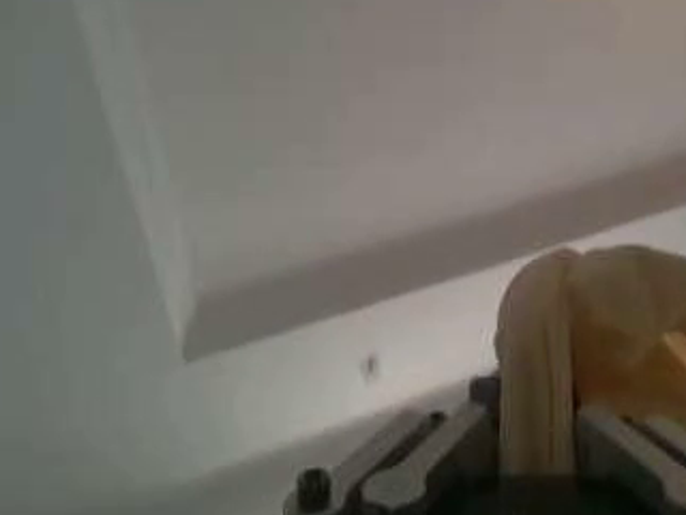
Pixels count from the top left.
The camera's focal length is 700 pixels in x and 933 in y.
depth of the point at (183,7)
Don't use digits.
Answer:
One hundred eighty-six centimetres.
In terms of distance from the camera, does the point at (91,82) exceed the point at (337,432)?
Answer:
No.
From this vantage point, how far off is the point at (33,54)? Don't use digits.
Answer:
One hundred seventy-two centimetres.
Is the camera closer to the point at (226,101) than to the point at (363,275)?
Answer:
Yes.
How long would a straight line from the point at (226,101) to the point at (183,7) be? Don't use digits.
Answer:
Thirty centimetres.
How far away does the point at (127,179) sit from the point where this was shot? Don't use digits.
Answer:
Two hundred four centimetres.
